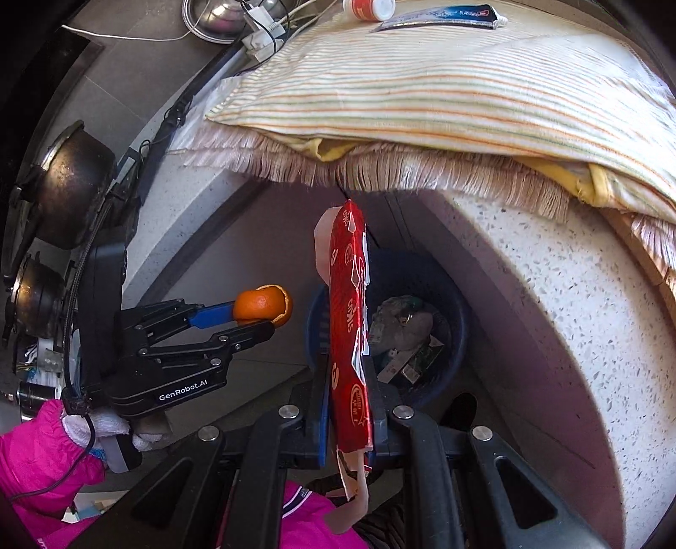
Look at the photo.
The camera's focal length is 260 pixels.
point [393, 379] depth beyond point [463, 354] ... 185 mm
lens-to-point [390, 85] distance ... 127 mm
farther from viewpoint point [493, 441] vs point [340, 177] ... point [340, 177]
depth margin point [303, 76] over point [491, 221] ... 79 mm
